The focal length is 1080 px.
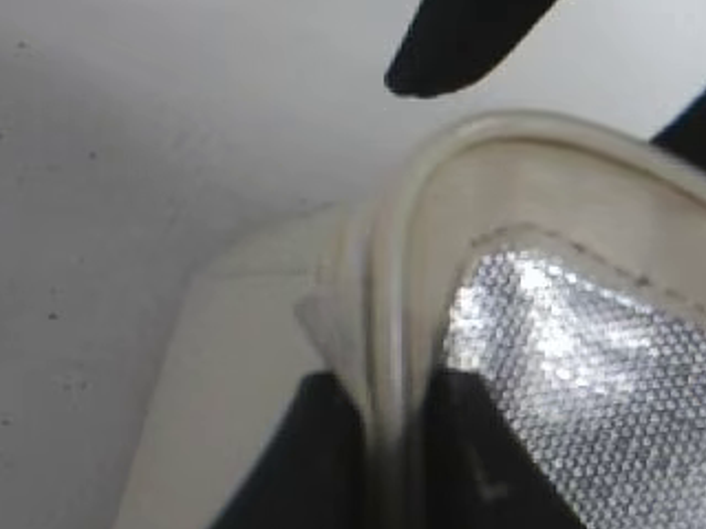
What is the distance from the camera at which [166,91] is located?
0.245 meters

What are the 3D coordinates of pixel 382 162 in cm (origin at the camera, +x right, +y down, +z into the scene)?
(0.7, -2.4, 25.7)

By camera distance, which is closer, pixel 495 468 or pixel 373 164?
pixel 495 468

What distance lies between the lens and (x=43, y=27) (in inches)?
9.39

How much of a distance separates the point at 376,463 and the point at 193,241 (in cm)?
14.6

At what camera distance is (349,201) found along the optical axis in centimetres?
25.4

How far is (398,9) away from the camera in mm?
258

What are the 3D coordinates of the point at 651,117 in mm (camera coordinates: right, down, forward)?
(76, -37, 274)

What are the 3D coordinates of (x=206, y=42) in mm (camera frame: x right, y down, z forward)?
(-34, -51, 247)

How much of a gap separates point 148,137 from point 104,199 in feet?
0.055

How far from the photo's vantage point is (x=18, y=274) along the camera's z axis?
0.776 feet

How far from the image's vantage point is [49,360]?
0.780 ft

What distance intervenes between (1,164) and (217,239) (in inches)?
1.95

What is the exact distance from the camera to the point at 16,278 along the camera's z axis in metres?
0.236

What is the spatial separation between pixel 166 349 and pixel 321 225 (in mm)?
44

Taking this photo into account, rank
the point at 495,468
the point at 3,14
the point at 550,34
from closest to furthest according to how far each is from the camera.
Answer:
1. the point at 495,468
2. the point at 3,14
3. the point at 550,34

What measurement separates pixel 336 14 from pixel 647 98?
83 millimetres

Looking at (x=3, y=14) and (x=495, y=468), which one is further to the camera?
(x=3, y=14)

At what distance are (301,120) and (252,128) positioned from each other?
0.012m

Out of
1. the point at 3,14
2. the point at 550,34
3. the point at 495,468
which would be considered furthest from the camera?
the point at 550,34

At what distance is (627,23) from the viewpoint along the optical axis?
0.273 meters

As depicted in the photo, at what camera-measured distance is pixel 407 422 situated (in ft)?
0.358
